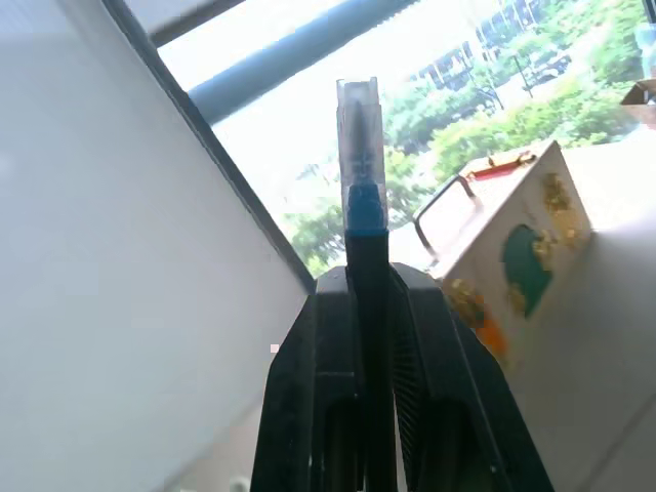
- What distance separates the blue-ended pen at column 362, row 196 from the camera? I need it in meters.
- 0.087 meters
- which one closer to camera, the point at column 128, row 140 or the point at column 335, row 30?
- the point at column 128, row 140
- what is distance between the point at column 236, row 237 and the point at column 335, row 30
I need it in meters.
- 0.659 meters
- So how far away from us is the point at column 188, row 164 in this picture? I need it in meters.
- 0.652 meters
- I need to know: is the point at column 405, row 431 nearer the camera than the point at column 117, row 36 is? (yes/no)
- yes
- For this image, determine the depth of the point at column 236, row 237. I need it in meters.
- 0.683 meters
